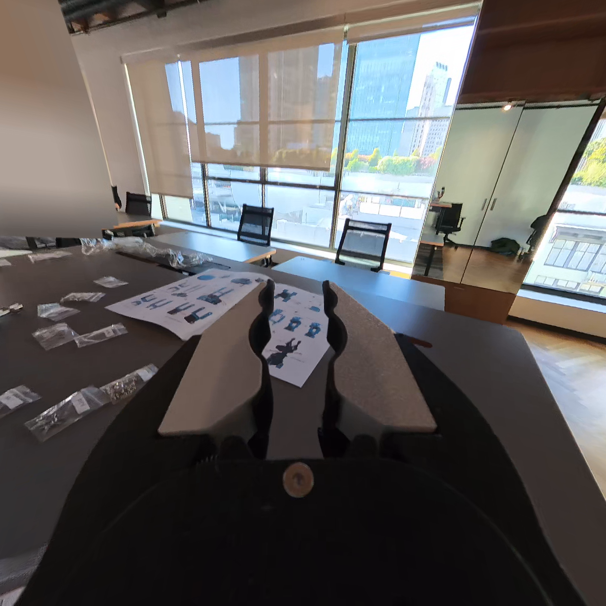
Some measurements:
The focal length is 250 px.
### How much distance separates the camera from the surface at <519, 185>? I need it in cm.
215.4 cm

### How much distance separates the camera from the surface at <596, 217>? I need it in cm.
247.4 cm

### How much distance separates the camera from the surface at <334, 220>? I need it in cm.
360.6 cm

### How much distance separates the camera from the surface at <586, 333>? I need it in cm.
270.7 cm

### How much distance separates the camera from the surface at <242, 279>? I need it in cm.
61.9 cm

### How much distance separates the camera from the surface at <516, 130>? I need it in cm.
204.7 cm

